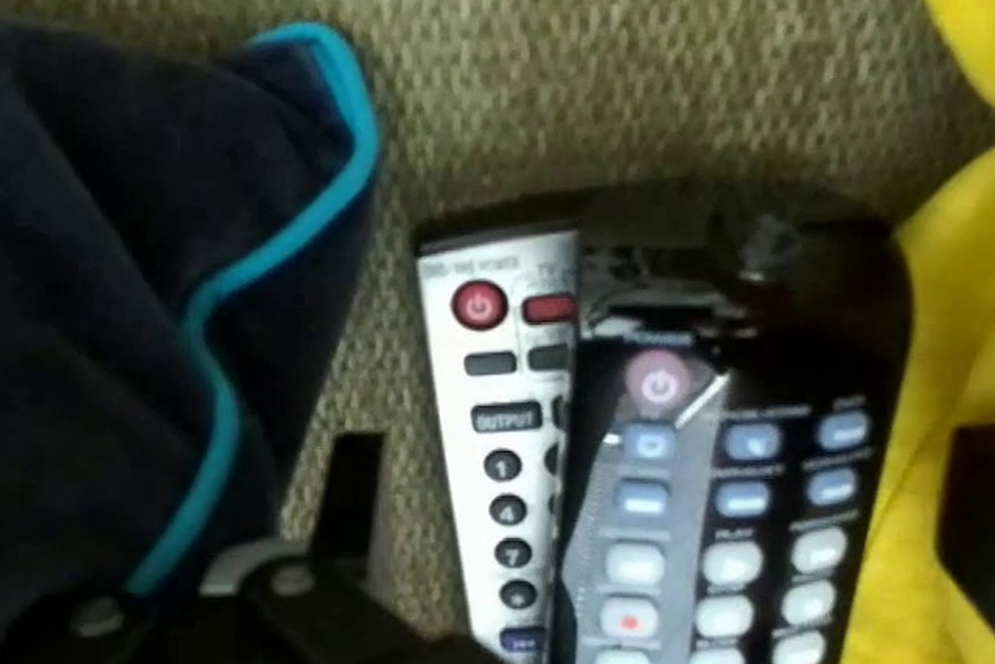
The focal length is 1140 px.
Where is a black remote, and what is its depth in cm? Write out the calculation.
Position in the image: (740, 352)
Edges: (565, 452), (877, 474)
Size in pixels = √((877 - 565)² + (474 - 452)²) = 313 px
Physical size ≈ 4.4 cm
Depth = focal length × physical size / size in pixels = 1140 × 4.4 / 313 = 16.0 cm
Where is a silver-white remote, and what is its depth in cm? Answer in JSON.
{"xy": [498, 254], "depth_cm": 17.8}
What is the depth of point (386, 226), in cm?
18.4
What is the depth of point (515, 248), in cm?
17.8
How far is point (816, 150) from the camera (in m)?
0.178
